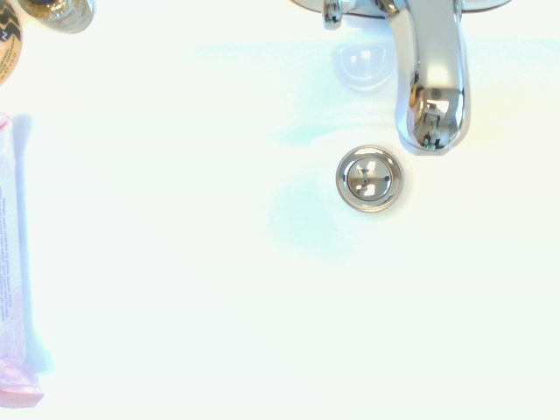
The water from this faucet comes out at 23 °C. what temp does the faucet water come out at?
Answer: 23 °C
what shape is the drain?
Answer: The drain is round.
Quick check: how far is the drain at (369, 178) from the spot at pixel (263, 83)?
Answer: 0.144 metres.
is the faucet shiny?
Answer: Yes, it's shiny metal.
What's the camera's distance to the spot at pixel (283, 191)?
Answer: 0.531 metres.
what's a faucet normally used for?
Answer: It's used to turn running water on and off and direct it into a basin.
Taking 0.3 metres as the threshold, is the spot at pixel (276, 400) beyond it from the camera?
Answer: Yes.
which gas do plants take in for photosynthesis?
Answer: Carbon dioxide
